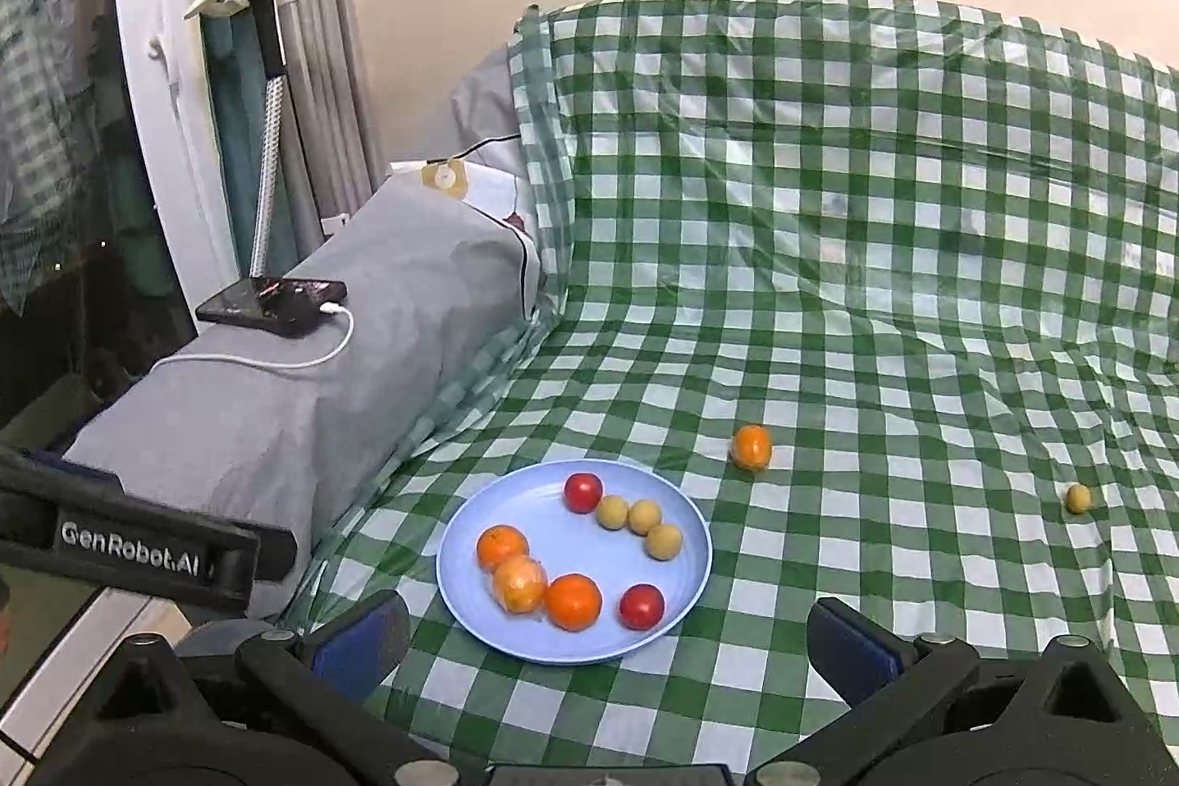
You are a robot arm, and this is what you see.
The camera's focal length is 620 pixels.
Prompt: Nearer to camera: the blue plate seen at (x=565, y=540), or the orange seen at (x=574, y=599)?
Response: the orange

